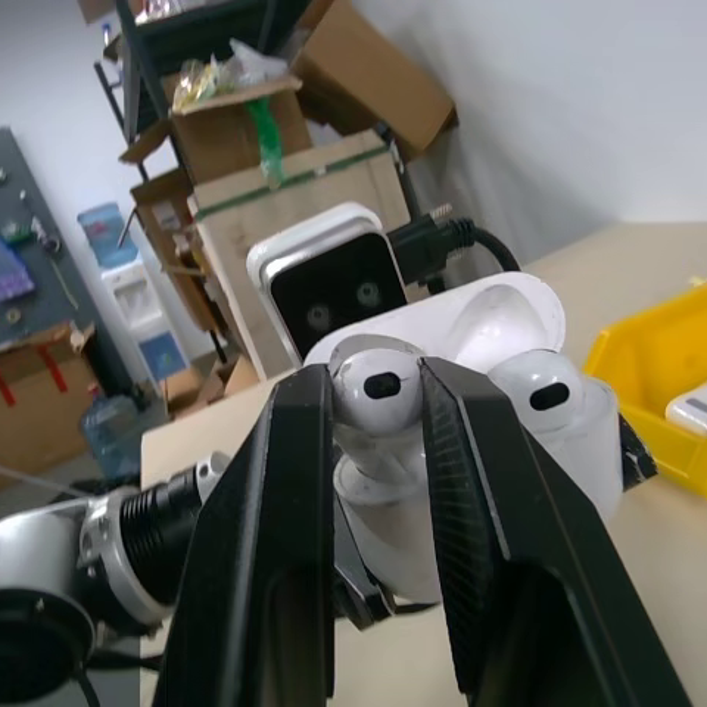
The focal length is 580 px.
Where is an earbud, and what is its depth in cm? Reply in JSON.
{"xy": [544, 386], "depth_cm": 10.7}
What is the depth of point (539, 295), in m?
0.12
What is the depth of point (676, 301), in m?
0.39
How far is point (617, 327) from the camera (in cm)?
37.4
